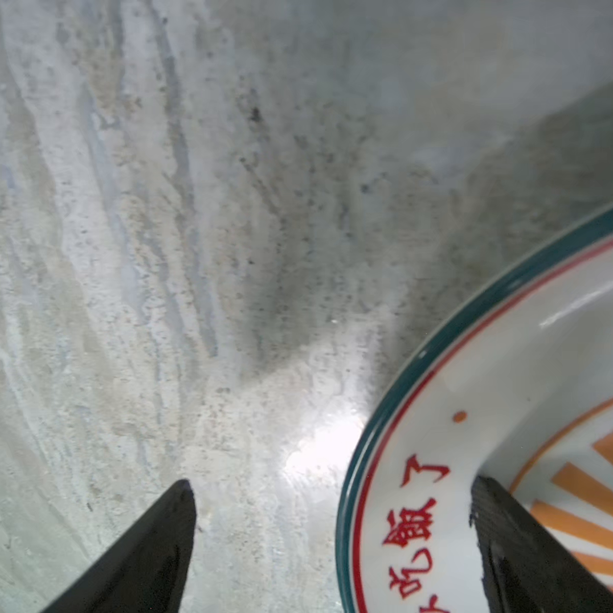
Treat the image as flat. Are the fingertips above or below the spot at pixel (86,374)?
Below.
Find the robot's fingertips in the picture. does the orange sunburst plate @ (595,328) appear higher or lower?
Higher.
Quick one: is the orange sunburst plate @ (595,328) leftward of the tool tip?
No.
